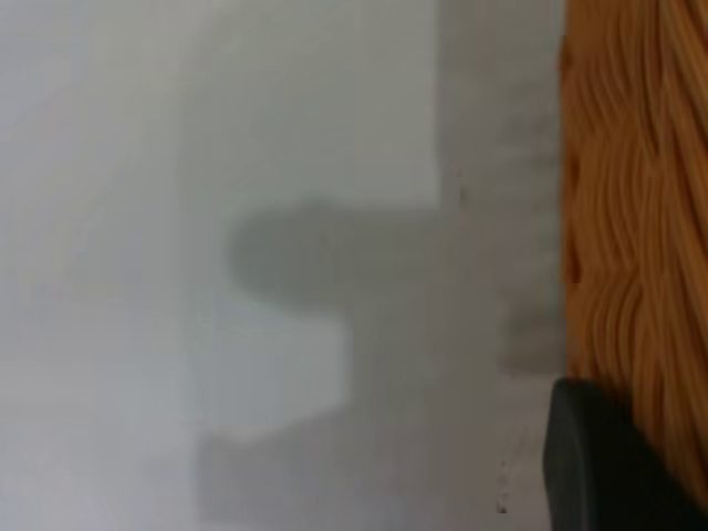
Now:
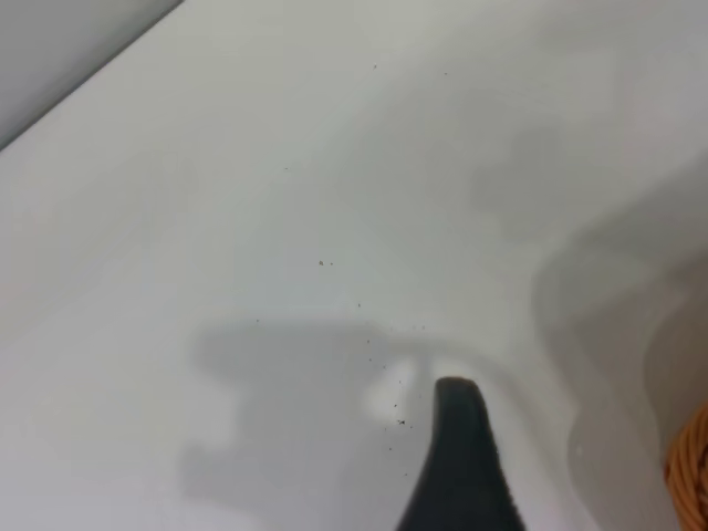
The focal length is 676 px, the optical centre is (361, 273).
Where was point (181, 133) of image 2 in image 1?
out of view
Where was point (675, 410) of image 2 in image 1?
out of view
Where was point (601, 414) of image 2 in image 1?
out of view
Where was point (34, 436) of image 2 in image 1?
out of view
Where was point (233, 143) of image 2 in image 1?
out of view
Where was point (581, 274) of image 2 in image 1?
out of view
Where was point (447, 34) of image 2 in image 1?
out of view
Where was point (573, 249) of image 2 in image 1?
out of view
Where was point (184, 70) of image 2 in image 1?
out of view
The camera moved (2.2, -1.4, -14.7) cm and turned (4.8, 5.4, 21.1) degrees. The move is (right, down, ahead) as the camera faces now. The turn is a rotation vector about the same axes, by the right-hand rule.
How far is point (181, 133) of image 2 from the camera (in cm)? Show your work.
In image 1: out of view, so can't triangulate
Depth ≈ 37.4 cm
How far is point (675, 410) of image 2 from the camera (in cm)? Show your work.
In image 1: out of view, so can't triangulate
Depth ≈ 35.9 cm
